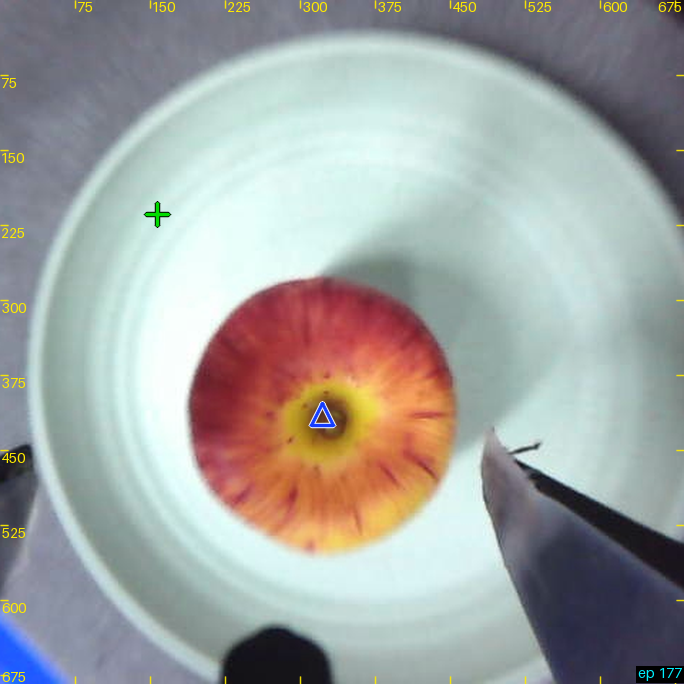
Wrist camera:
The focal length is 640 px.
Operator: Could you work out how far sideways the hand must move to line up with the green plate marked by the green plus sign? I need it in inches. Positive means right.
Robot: -1.4
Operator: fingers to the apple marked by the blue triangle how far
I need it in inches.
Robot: 1.0
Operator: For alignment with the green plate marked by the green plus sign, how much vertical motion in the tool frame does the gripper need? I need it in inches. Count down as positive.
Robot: -1.3
